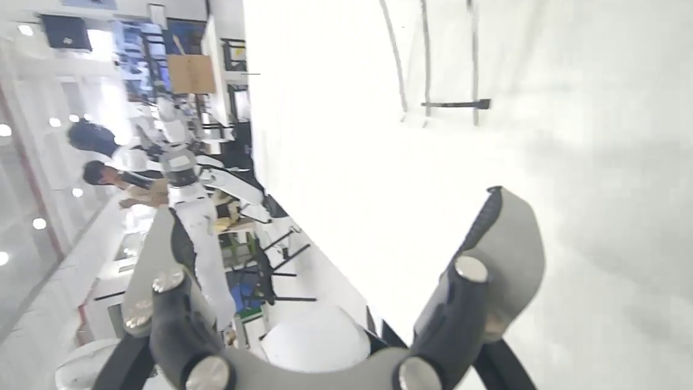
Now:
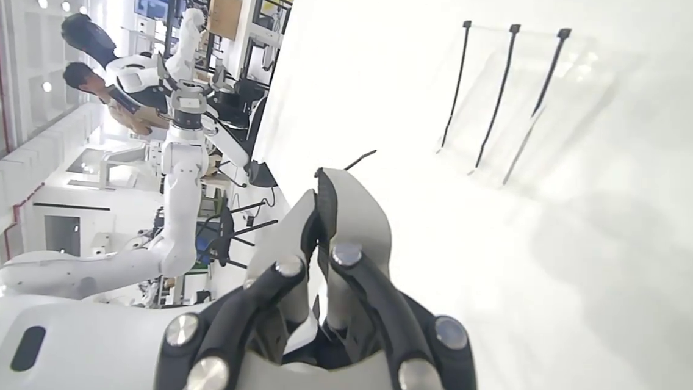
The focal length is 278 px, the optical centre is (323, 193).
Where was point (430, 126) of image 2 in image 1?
[386, 96]
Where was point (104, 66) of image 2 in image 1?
[111, 156]
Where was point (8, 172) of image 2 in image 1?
[66, 278]
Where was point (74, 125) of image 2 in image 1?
[109, 218]
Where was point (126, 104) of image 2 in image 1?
[140, 183]
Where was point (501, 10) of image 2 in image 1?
out of view
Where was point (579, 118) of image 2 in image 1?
[519, 22]
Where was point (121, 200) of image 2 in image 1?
hidden
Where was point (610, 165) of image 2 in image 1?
[571, 58]
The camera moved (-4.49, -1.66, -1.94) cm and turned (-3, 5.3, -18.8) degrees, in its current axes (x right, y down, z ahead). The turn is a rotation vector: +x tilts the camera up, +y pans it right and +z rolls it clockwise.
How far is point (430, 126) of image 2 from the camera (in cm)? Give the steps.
Match in image 1: (386, 96)
Lens distortion: small
Corrected for the turn = (386, 96) rotated by (3, -5.3, 18.8) degrees = (391, 103)
Parallax in x = 391 - 430 = -39 px
Pixels from centre = 391 - 323 = 68 px
Depth = (focal length * move right - pixels from centre * move ahead) / parallax = (278 * (-4.49) - 68 * (-1.94)) / (-39) = (-1248.22 - (-131.92)) / (-39) = -1116.3 / (-39) = 28.6 cm
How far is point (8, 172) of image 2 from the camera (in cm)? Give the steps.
Match in image 1: (66, 278)
Lens distortion: too large to triangulate
Depth: about 385.4 cm
